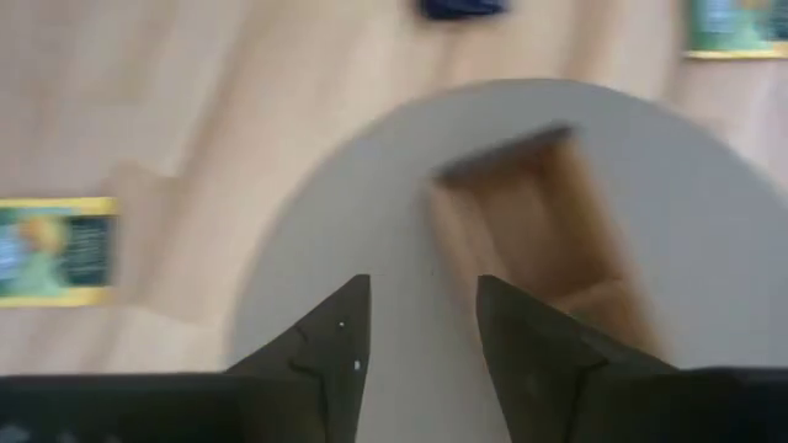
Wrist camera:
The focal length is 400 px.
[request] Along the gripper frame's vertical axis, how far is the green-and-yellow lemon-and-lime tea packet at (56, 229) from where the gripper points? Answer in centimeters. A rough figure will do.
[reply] Down 3 centimeters.
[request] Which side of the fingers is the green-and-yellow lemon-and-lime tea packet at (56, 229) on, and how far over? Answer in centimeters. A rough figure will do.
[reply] Left 22 centimeters.
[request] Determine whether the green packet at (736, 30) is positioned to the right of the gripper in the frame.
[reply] Yes.
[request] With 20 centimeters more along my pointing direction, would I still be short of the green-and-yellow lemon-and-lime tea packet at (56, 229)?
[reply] No.
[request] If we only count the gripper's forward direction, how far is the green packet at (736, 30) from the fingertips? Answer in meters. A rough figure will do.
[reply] 0.19 meters.
